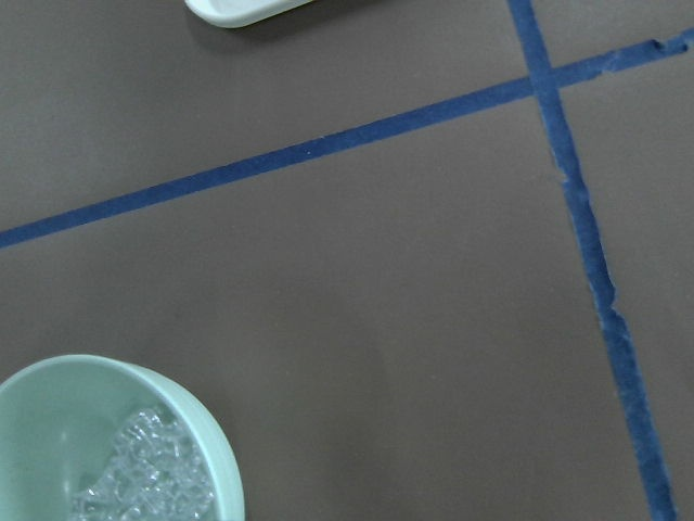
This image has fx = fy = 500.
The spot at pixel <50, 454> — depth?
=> roughly 0.242 metres
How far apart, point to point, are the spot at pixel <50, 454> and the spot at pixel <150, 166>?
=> roughly 0.154 metres
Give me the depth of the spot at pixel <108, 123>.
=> roughly 0.289 metres
